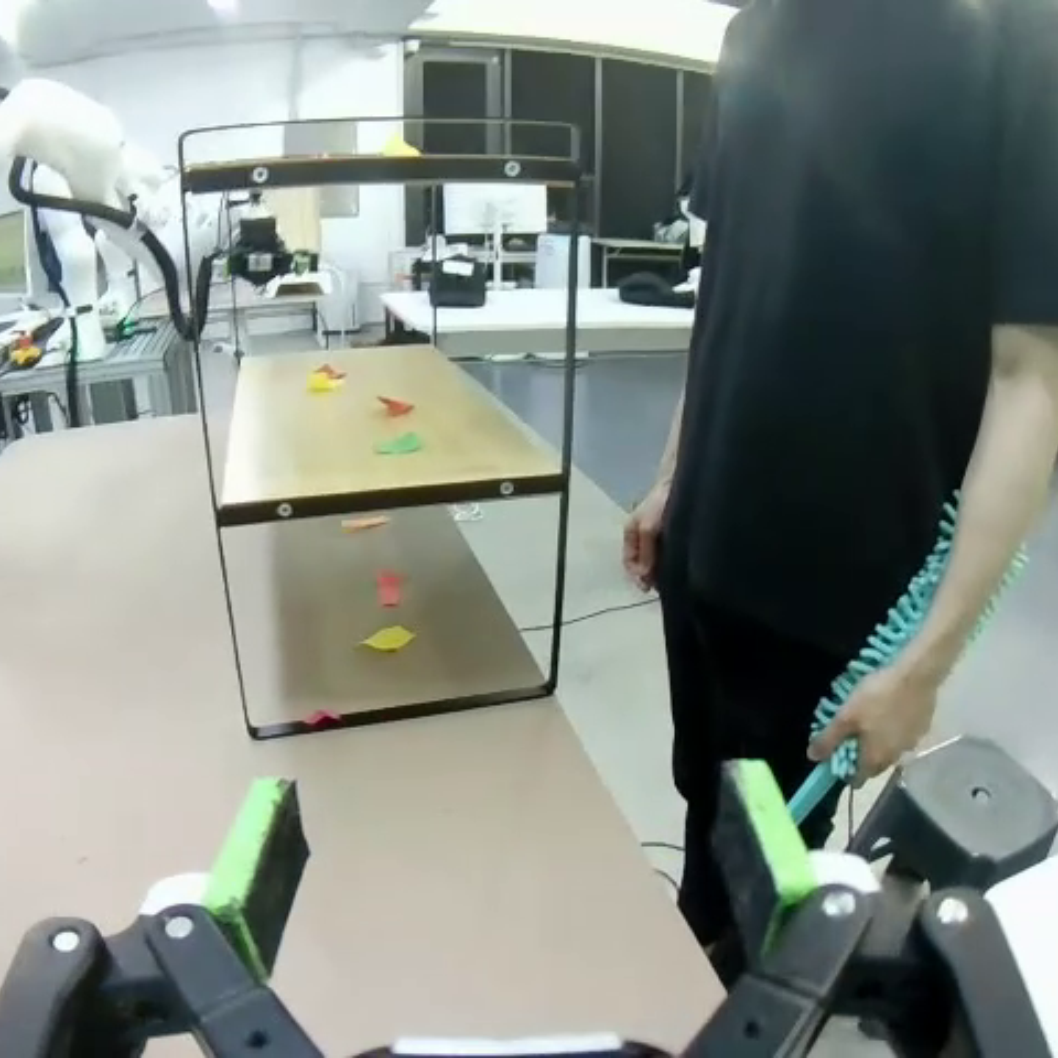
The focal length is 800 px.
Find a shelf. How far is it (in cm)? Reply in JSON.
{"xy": [389, 472], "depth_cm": 44.8}
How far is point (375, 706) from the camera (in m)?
0.521
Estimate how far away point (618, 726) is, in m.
1.595
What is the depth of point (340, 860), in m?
0.400
